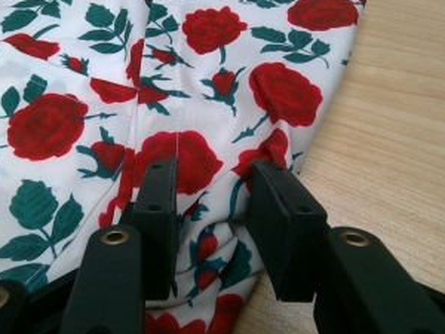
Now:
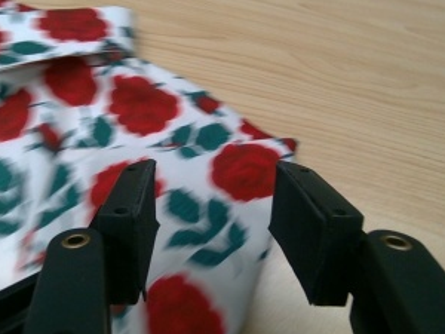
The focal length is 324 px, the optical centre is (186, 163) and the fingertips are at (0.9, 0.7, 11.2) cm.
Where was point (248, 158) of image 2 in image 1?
[321, 5]
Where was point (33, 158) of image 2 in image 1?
out of view
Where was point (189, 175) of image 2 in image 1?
[268, 19]
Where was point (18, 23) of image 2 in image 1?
out of view
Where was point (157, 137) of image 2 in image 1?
out of view
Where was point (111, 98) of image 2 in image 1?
out of view
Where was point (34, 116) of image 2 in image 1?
out of view
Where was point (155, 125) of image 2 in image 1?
out of view
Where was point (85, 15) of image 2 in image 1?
out of view
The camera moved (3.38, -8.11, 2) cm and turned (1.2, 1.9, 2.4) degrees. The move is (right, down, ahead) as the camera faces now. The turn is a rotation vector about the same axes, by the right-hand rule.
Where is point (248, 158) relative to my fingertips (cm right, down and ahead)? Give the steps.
Same point in image 1: (321, 5)
Lens distortion: small
With the camera's turn undone = (321, 5) rotated by (-1.2, -1.9, -2.4) degrees = (301, 10)
Disparity in y = 10 - 158 = -148 px
Pixels from centre = 10 - 163 = -153 px
Depth = (focal length * move down - pixels from centre * move ahead) / disparity = (324 * (-8.11) - (-153) * 2) / (-148) = (-2627.64 - (-306)) / (-148) = -2321.64 / (-148) = 15.7 cm
Right of the camera = (x - centre x) * depth / focal length = (248 - 186) * 15.7 / 324 = 3.0 cm
Down from the camera = (y - centre y) * depth / focal length = (158 - 163) * 15.7 / 324 = -0.2 cm
From the fingertips = (right, down, depth) - fingertips = (3.0, -0.2, 15.7) - (0.9, 0.7, 11.2) = (2.1, -0.9, 4.5) cm
Would the fingertips close on that exact spot? no
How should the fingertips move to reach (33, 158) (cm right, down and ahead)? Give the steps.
Same point in image 1: out of view, so can't triangulate
Estimated depth ~ 15.9 cm
Right of the camera = (x - centre x) * depth / focal length = (33 - 186) * 15.9 / 324 = -7.5 cm
Down from the camera = (y - centre y) * depth / focal length = (158 - 163) * 15.9 / 324 = -0.2 cm
From the fingertips = (right, down, depth) - fingertips = (-7.5, -0.2, 15.9) - (0.9, 0.7, 11.2) = (-8.4, -0.9, 4.7) cm
Would the fingertips close on that exact spot? no
